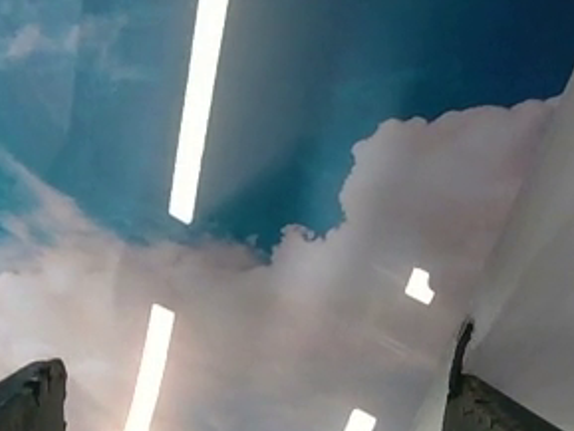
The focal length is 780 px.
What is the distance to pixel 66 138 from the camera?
15.1 cm

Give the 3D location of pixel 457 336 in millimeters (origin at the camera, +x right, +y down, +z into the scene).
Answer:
(31, 22, 139)

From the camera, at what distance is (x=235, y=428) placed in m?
0.17

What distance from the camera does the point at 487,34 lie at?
0.12 m

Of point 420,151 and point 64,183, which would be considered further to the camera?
point 64,183

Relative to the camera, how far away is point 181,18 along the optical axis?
5.17 inches

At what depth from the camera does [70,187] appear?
156 millimetres

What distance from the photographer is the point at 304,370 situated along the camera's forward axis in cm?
15.5

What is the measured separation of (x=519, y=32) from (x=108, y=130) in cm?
7.5

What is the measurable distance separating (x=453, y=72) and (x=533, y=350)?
0.168 feet

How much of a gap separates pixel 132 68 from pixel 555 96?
0.07 m

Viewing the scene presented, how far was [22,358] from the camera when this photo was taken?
7.33 inches

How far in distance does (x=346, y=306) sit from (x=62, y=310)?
68 mm

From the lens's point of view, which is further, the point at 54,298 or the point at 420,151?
the point at 54,298

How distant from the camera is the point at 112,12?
0.14m

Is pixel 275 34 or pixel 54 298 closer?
pixel 275 34

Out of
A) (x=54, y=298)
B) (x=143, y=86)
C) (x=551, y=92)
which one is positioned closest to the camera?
(x=551, y=92)

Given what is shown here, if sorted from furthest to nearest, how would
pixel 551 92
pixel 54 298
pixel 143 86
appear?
1. pixel 54 298
2. pixel 143 86
3. pixel 551 92

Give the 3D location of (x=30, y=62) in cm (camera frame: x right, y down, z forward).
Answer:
(-4.8, -2.8, 14.7)

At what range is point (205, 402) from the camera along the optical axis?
0.17 meters

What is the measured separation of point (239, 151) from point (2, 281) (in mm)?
73

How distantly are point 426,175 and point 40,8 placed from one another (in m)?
0.07

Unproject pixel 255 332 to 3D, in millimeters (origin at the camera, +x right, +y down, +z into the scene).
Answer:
(-6, 24, 155)
